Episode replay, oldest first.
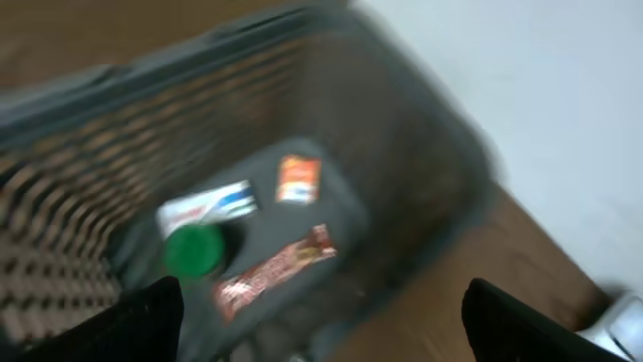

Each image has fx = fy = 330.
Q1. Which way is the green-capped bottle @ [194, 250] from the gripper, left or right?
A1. Left

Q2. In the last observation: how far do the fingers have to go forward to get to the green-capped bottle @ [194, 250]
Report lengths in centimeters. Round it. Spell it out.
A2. Twenty-four centimetres

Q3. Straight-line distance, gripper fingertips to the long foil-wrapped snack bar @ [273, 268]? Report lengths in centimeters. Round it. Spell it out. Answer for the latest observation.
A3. Forty centimetres

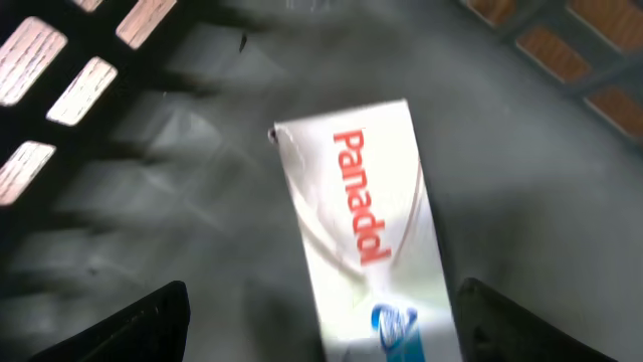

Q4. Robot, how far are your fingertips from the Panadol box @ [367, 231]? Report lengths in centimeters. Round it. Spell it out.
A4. Five centimetres

